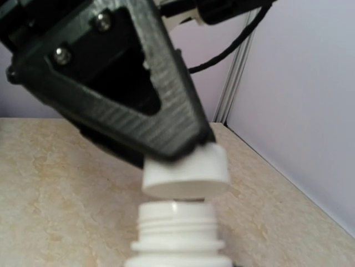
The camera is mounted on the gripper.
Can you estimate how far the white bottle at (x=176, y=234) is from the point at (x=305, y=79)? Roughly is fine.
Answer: 73 cm
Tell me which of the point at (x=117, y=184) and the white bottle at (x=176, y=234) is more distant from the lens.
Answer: the point at (x=117, y=184)
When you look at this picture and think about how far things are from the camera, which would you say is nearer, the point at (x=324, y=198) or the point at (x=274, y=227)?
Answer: the point at (x=274, y=227)
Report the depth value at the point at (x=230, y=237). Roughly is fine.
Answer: 47 cm
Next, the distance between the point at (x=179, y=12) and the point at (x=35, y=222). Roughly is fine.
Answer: 37 cm
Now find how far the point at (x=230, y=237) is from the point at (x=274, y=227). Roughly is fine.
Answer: 11 cm
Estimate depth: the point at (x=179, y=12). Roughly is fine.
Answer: 15 cm
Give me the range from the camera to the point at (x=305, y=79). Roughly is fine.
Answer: 69 cm
